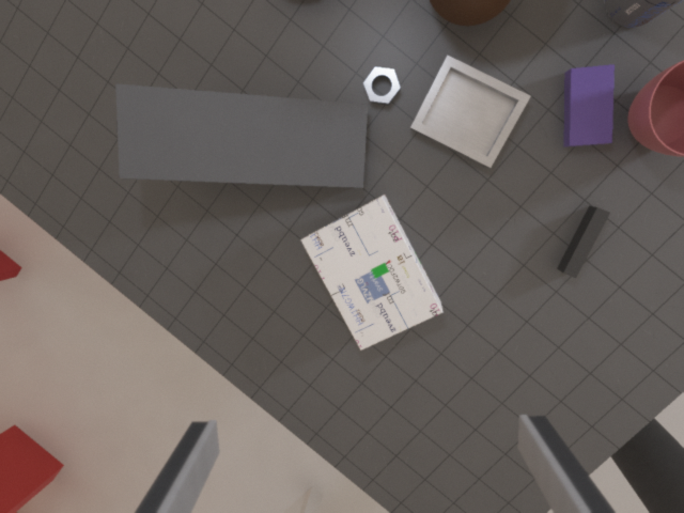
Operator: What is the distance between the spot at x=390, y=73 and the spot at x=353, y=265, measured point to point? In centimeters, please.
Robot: 20
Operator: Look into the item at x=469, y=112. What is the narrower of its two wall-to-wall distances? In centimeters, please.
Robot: 6
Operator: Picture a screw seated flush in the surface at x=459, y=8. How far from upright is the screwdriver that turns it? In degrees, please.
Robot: 87
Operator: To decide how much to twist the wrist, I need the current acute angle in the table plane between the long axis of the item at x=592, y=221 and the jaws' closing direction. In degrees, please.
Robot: 66
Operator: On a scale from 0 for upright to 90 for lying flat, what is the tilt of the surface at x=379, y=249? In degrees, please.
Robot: 90
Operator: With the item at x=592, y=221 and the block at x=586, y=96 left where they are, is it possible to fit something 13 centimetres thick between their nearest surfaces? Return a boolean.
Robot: false
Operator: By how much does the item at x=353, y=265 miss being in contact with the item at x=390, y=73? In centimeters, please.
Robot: 9
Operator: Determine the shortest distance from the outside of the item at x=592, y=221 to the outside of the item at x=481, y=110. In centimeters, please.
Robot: 11
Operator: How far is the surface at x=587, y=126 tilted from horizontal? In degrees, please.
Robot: 0
